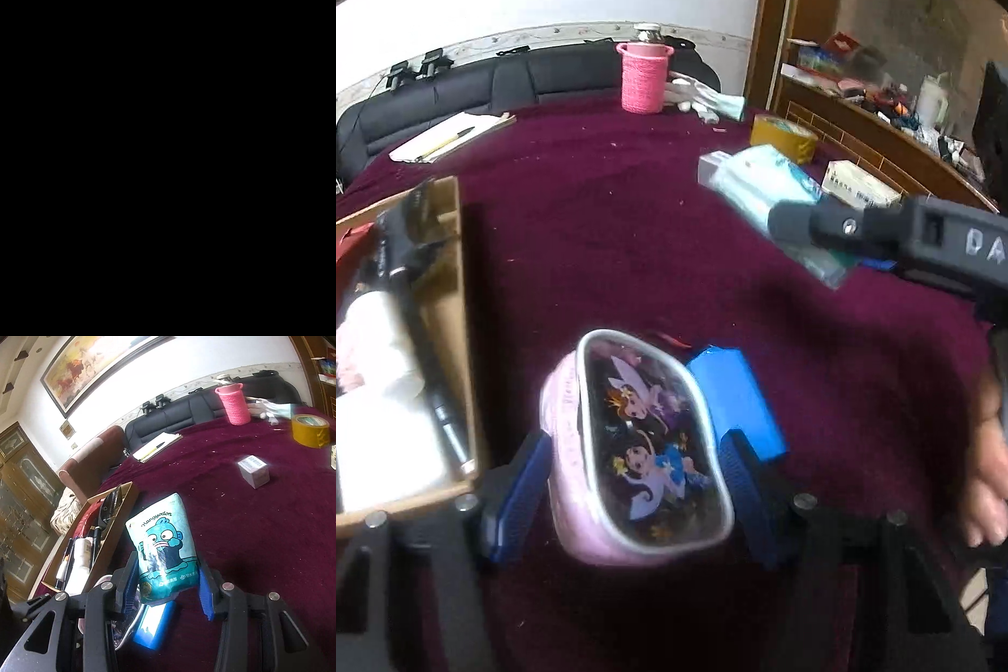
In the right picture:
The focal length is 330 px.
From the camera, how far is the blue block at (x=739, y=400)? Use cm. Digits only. 16.4
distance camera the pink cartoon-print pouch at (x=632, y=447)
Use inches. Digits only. 4.3
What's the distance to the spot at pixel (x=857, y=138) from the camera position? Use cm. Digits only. 87.9
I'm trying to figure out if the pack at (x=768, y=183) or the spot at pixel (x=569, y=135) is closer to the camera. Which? pack at (x=768, y=183)
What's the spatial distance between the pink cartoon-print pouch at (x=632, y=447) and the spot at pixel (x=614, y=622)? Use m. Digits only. 0.090
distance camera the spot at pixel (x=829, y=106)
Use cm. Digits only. 93.3
